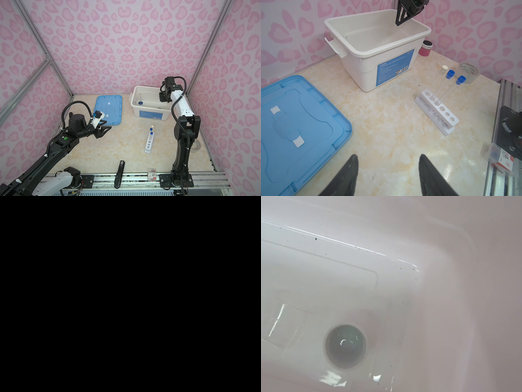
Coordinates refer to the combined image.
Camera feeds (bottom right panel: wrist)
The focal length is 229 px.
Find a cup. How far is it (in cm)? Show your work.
Position in the image: (345, 346)
Edges: (330, 331), (360, 361)
Size in the image = √((360 − 330)² + (361 − 331)²) = 42 px
Actual size ≈ 4.7 cm
Distance from the camera = focal length × actual size ÷ size in the image = 229 × 4.7 ÷ 42 = 25.6 cm
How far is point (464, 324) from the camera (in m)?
0.159
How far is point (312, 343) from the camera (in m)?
0.260
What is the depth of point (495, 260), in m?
0.143
